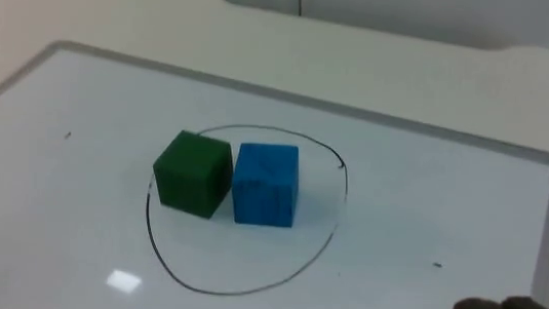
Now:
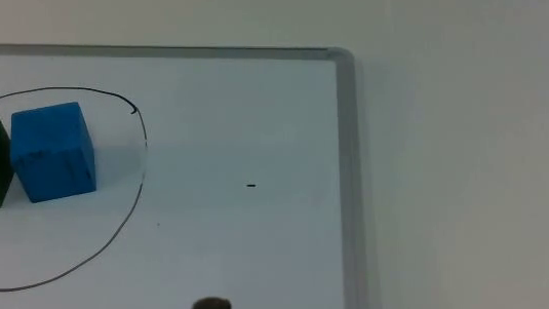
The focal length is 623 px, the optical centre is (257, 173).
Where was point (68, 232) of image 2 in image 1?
[258, 257]
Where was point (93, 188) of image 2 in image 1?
[290, 224]
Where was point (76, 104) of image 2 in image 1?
[296, 148]
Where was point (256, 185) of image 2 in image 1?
[441, 266]
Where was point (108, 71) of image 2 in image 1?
[327, 125]
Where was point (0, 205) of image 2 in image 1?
[209, 217]
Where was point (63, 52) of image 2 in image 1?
[292, 100]
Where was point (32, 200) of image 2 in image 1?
[236, 220]
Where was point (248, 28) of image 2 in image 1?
[470, 115]
